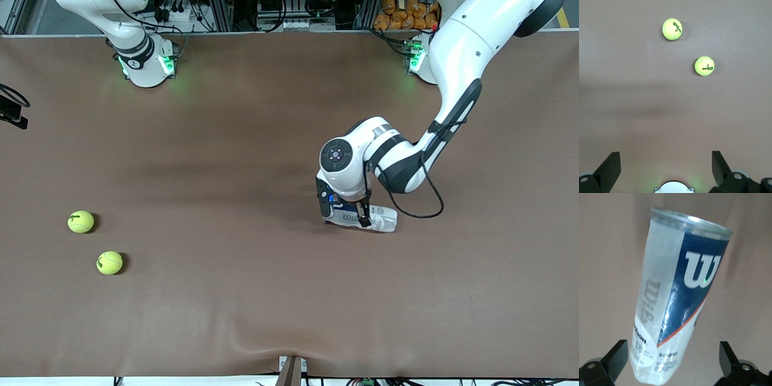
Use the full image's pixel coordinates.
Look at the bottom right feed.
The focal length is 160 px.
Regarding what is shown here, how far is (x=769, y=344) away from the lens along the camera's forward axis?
0.25m

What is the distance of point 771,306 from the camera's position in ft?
0.70

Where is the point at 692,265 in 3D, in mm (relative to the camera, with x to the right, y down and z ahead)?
(14, -19, 123)

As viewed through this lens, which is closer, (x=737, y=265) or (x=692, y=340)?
(x=737, y=265)

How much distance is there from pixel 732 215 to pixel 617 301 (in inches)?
7.60

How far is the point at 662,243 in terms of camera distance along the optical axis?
0.12m

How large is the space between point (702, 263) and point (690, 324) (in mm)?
68

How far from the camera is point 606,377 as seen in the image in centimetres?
8.8

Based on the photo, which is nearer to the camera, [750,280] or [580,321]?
[750,280]

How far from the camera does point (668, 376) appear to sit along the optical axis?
0.20m

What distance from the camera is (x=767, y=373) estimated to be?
0.27 m

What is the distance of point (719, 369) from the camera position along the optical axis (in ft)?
0.94

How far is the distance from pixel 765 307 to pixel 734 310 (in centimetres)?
4.4

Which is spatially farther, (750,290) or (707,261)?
(750,290)

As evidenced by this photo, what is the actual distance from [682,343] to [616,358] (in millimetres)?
72

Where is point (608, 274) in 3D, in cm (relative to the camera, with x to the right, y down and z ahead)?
(-9.2, -2.1, 21.8)

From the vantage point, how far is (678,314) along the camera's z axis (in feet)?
0.48
